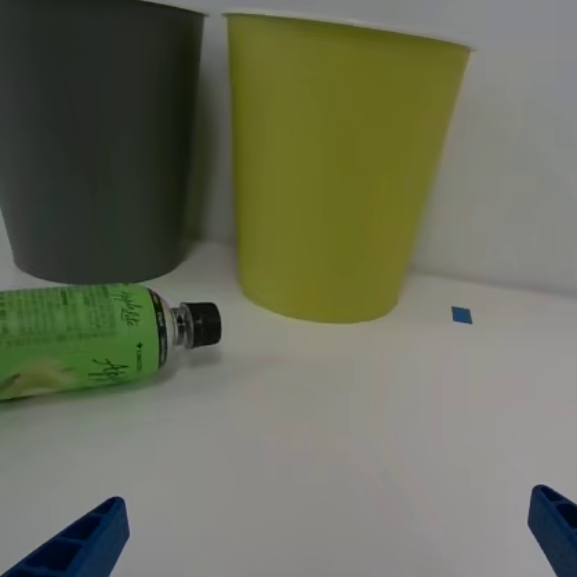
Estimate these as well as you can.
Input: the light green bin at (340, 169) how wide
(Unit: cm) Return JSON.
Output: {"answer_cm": 17.2}
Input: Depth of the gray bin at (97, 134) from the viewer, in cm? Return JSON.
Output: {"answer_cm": 42.2}
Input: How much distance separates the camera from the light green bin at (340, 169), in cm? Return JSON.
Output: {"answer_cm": 40.7}
